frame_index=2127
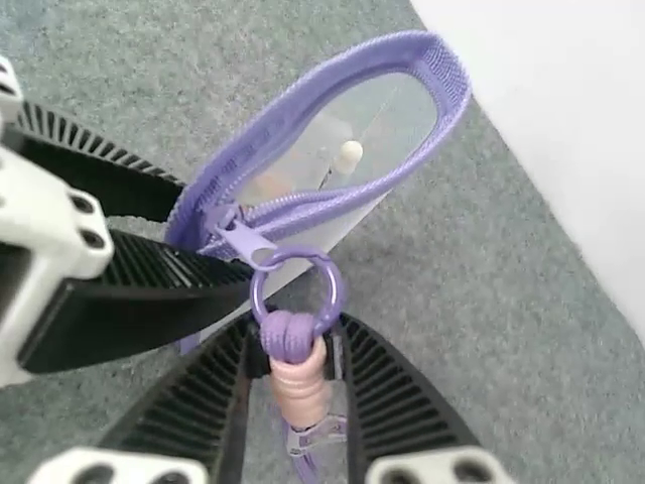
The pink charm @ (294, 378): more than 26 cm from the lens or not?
no
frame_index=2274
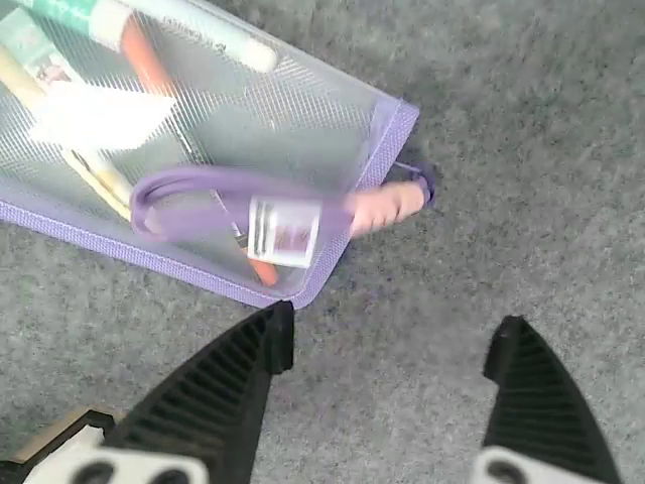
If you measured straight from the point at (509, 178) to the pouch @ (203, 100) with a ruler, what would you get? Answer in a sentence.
From the point at (509, 178) to the pouch @ (203, 100) it is 15.8 cm.
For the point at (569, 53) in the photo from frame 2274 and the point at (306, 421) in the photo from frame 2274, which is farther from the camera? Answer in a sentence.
Measured from the camera, the farther of the point at (569, 53) in the photo from frame 2274 and the point at (306, 421) in the photo from frame 2274 is the point at (306, 421) in the photo from frame 2274.
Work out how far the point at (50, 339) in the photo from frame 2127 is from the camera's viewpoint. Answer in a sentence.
Looking through the camera, the point at (50, 339) in the photo from frame 2127 is about 8.6 cm away.
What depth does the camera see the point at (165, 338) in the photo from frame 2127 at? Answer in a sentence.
Measured from the camera, the point at (165, 338) in the photo from frame 2127 is 10.9 cm away.
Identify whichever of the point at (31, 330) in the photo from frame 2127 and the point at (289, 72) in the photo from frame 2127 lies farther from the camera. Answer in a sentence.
Between the point at (289, 72) in the photo from frame 2127 and the point at (31, 330) in the photo from frame 2127, the one that lies farther from the camera is the point at (289, 72) in the photo from frame 2127.
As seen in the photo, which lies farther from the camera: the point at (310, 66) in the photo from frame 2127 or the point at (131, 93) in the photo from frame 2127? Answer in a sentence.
Between the point at (131, 93) in the photo from frame 2127 and the point at (310, 66) in the photo from frame 2127, the one that lies farther from the camera is the point at (310, 66) in the photo from frame 2127.
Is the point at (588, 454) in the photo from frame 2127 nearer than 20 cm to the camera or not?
no
